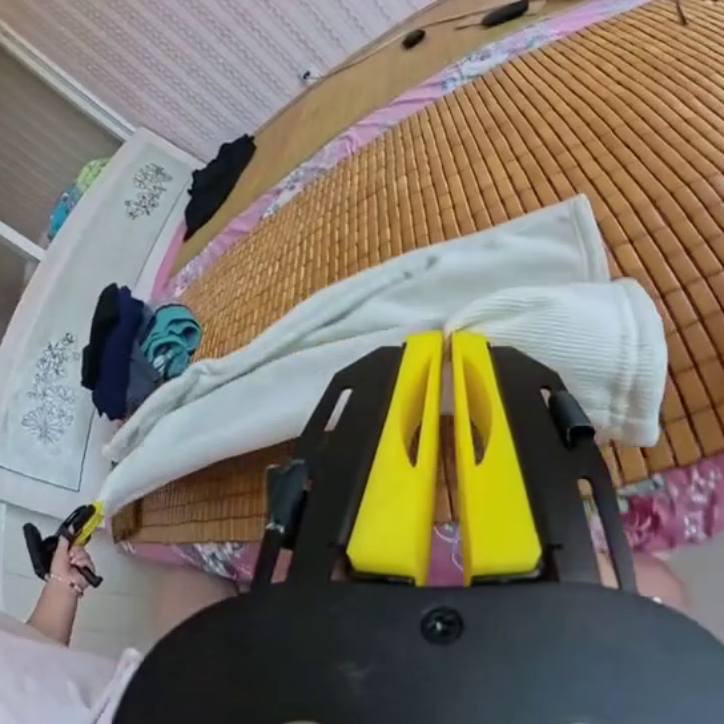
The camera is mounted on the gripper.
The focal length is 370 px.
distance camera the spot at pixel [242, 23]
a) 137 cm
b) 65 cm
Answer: a)
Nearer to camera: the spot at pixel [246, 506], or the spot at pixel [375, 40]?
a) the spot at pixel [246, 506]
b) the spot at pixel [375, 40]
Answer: a)
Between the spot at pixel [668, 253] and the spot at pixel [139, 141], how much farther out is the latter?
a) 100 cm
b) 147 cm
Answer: b)
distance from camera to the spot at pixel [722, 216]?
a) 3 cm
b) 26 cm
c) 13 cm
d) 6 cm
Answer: b)
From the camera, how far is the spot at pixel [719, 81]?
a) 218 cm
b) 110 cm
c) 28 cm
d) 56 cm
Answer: c)
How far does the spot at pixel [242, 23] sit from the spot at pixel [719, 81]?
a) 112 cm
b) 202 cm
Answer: b)
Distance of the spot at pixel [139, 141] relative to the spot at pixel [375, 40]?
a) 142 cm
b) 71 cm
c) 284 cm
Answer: a)
